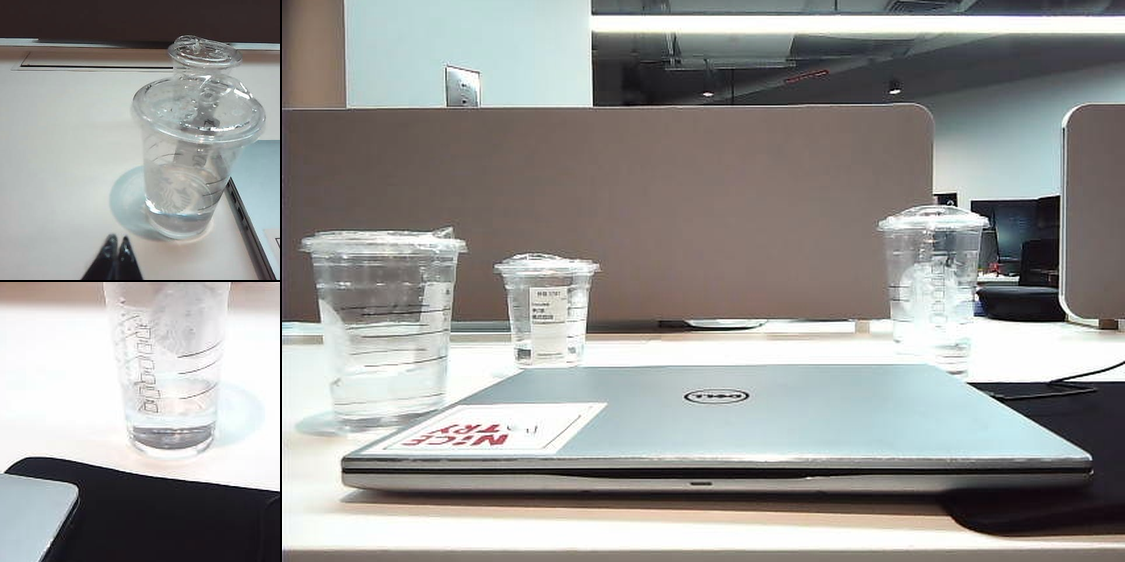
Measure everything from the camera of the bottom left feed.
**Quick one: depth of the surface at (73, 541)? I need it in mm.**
327 mm.

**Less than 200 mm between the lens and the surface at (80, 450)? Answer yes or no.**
No.

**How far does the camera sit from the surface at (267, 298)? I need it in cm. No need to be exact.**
66 cm.

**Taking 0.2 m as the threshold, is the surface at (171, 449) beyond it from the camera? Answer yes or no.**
Yes.

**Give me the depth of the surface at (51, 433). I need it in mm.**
440 mm.

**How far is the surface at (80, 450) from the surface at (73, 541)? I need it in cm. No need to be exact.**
10 cm.

